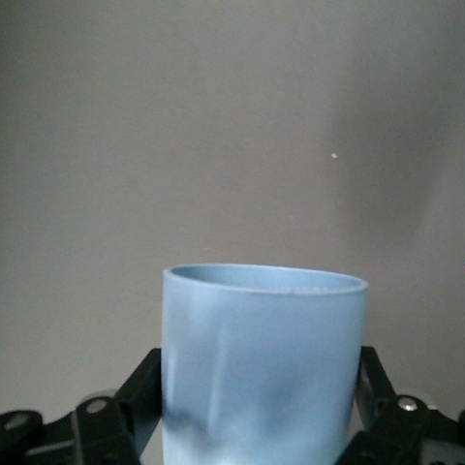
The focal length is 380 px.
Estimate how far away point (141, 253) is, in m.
0.35
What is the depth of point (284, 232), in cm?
34.1
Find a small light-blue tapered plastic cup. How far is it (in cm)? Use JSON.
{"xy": [261, 349], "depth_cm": 10.9}
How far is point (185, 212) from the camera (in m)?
0.34
